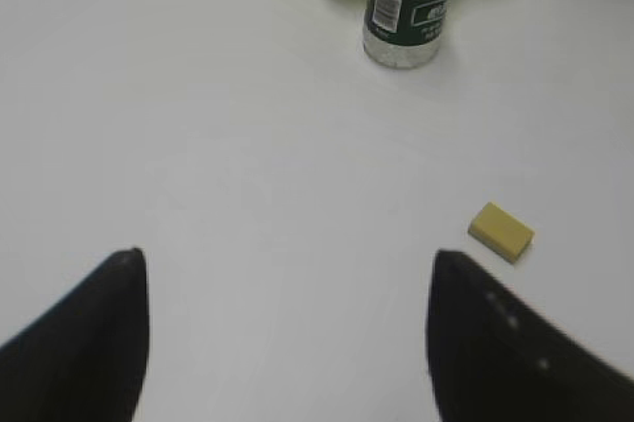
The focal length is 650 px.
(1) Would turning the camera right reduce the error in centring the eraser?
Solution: yes
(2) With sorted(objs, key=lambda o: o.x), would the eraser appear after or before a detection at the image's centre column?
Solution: after
